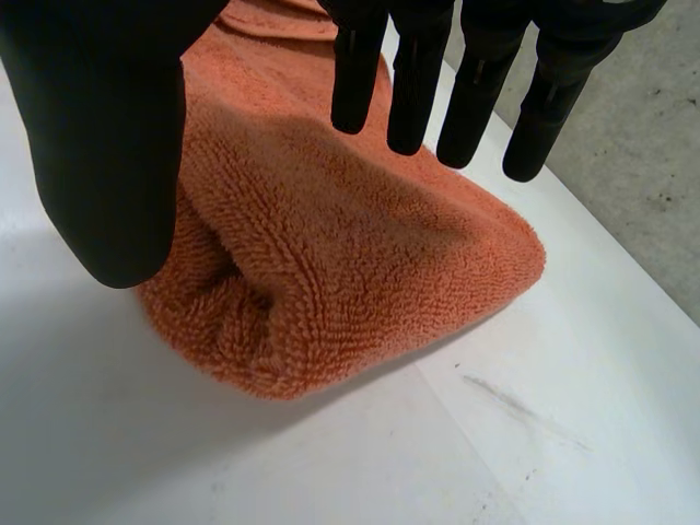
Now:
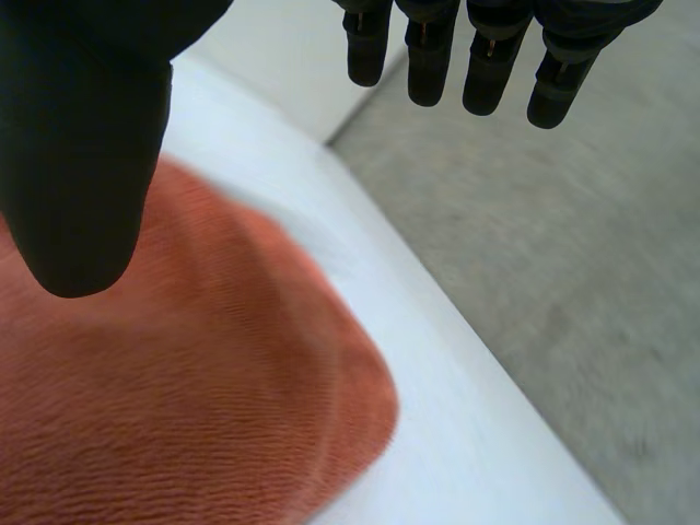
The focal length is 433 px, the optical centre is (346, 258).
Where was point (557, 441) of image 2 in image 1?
[581, 206]
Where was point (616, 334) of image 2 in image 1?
[650, 87]
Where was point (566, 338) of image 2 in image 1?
[594, 103]
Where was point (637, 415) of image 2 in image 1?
[664, 167]
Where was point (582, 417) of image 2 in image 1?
[607, 180]
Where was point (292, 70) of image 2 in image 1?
out of view
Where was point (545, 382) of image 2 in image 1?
[570, 152]
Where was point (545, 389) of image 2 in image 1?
[570, 160]
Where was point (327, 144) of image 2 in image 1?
out of view
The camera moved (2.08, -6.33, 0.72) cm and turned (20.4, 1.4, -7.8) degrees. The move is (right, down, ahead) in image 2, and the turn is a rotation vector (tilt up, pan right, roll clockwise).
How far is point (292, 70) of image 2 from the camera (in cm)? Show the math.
In image 1: out of view, so can't triangulate
Depth ≈ 80.0 cm
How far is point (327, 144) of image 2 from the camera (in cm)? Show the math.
In image 1: out of view, so can't triangulate
Depth ≈ 96.6 cm
